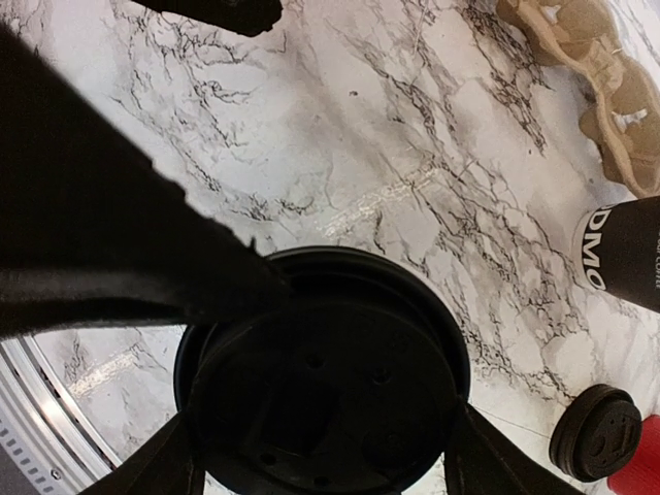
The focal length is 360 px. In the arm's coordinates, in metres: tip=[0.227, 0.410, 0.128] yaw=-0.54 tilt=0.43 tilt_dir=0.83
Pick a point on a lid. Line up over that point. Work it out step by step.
Lid: at (340, 413)
Going straight down, the gripper lands at: (325, 424)
Error right in the picture ≈ 0.003 m
Error up in the picture ≈ 0.009 m
Picture right, in the arm's axes = (cos(yaw), sin(yaw)) = (cos(-0.54), sin(-0.54)) = (0.858, -0.514)
Picture up, in the arm's axes = (-sin(yaw), cos(yaw)) = (0.514, 0.858)
Move = error right · picture right + error up · picture up = 0.003 · (0.858, -0.514) + 0.009 · (0.514, 0.858) = (0.007, 0.006) m
Goal = tip + move = (0.227, 0.410) + (0.007, 0.006) = (0.234, 0.416) m
Distance to move = √(0.007² + 0.006²) = 0.009 m
Lined up already (within 0.02 m)? 0.009 < 0.02, so yes
